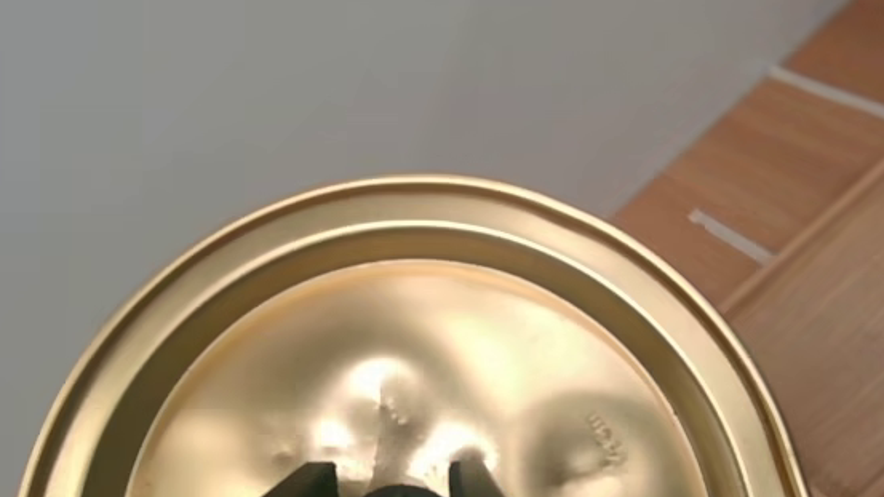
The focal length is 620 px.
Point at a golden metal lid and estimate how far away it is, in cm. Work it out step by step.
Pixel: (390, 328)
Opposite edges: (70, 380), (797, 467)
Apparent size = sqrt((797 - 70)**2 + (467 - 380)**2) = 732 px
True size ~ 15.7 cm
Depth = focal length * true size / apparent size = 620 * 15.7 / 732 = 13.3 cm
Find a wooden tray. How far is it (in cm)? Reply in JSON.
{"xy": [849, 323], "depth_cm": 48.6}
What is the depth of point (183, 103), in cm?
31.3
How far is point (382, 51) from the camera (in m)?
0.35
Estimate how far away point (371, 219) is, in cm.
14.4
